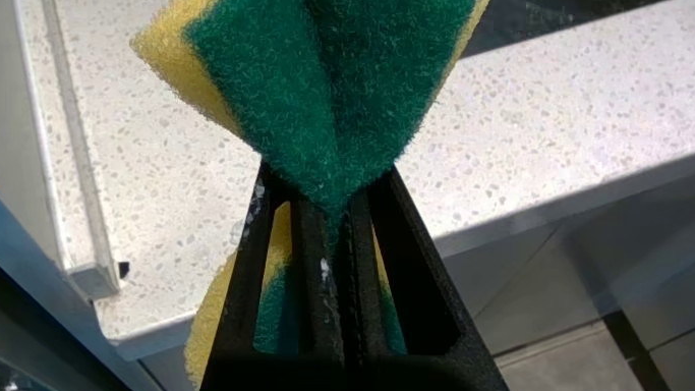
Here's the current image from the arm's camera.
[request] Depth estimate for point (516, 207), please. Give it in millimeters. Tell me briefly.
[reply] About 360 mm.
[request] What distance separates point (686, 110) from point (201, 230) (millimeters)? Tell me briefly.
[reply] Best guess: 280 mm.
[request] From point (656, 98), how far is point (662, 131) (millimeters)? Answer in a sentence.
[reply] It comes to 22 mm.
[request] i need the depth for point (686, 110)
Give it in millimeters. Tell me briefly.
[reply] Roughly 397 mm from the viewpoint.
